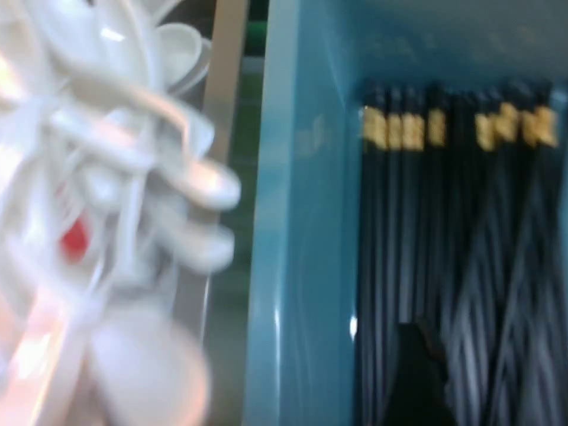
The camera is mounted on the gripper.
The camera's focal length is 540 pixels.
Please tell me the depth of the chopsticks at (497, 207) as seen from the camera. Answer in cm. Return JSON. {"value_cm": 27.6}
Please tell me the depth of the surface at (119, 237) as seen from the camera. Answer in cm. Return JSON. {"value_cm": 22.0}
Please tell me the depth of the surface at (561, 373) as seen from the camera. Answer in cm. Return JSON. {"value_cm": 25.0}
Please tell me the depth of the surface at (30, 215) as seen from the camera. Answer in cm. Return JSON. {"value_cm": 21.7}
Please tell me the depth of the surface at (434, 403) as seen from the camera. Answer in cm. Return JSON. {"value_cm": 8.1}
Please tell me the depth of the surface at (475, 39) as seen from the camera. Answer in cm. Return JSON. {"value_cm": 28.2}
